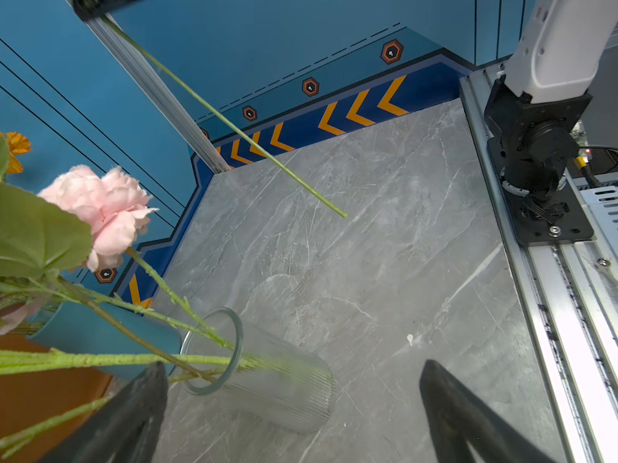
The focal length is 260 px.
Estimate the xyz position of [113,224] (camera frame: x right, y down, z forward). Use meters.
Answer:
(-0.130, -0.004, 0.166)

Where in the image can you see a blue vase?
(104, 337)

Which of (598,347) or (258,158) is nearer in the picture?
(598,347)

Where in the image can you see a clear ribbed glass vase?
(270, 386)

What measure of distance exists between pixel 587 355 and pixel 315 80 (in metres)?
0.648

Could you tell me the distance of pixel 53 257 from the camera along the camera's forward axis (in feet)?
0.507

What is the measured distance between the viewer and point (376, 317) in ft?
1.252

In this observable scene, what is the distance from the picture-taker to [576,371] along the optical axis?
27.7 centimetres

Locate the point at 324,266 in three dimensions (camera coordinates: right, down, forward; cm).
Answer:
(2.5, 5.7, 46.7)

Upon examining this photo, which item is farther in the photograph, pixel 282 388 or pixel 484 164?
pixel 484 164

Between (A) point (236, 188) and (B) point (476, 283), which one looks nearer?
(B) point (476, 283)

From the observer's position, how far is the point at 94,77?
1.938ft

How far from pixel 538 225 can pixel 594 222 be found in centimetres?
5.4

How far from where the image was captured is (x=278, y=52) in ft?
1.997

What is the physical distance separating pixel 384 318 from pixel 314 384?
0.433 feet

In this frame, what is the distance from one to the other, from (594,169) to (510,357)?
27.3cm

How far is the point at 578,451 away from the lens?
0.250 meters

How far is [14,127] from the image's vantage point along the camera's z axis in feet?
1.506

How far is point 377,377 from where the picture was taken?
0.340m
